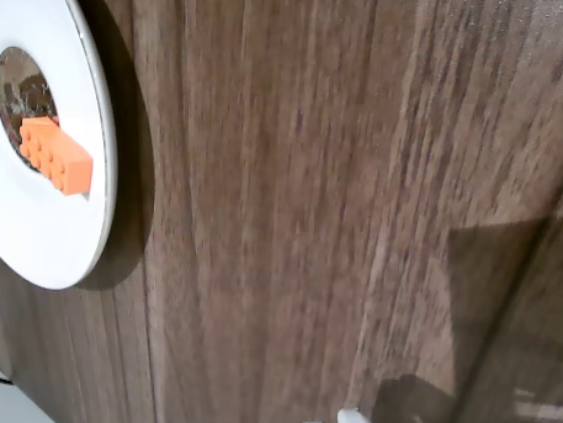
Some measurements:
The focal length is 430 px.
> Farther one, the plate at (43, 234) or the brick at (56, 157)?
1: the plate
2: the brick
1
> Farther one, the spot at pixel (33, 128) or the spot at pixel (80, 358)?
1: the spot at pixel (80, 358)
2: the spot at pixel (33, 128)
1
> Farther one, the spot at pixel (556, 271) or the spot at pixel (279, 253)?
1: the spot at pixel (556, 271)
2: the spot at pixel (279, 253)
2
> Farther one, the spot at pixel (532, 193) or the spot at pixel (182, 410)?
1: the spot at pixel (182, 410)
2: the spot at pixel (532, 193)
1
> In this picture, how far from the camera is the spot at pixel (68, 394)?
1: 12.1 in
2: 18.6 in
1
> The plate at (43, 234) from the brick at (56, 157), distance?
1: 1.1 in
2: 0.5 in
3: 2.5 in
4: 0.2 in
3
> Can you measure the spot at pixel (532, 193) to the spot at pixel (279, 253)?
1: 3.2 in
2: 6.6 in
1
